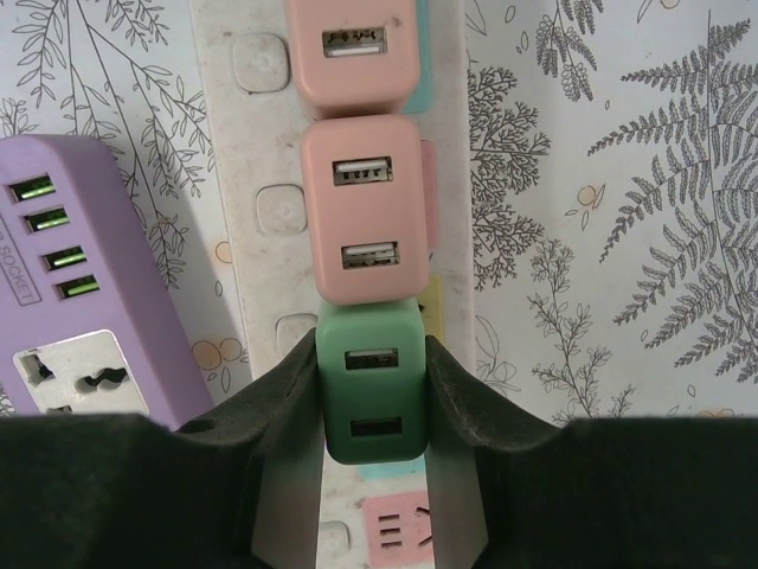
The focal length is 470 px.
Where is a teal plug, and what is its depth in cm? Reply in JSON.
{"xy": [370, 344], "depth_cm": 10.8}
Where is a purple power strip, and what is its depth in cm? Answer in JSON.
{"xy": [85, 302], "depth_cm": 14.5}
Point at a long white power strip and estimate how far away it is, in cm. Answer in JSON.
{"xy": [258, 123], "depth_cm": 13.6}
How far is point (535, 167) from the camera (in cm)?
17.6
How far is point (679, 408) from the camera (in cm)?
21.1
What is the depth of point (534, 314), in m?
0.19
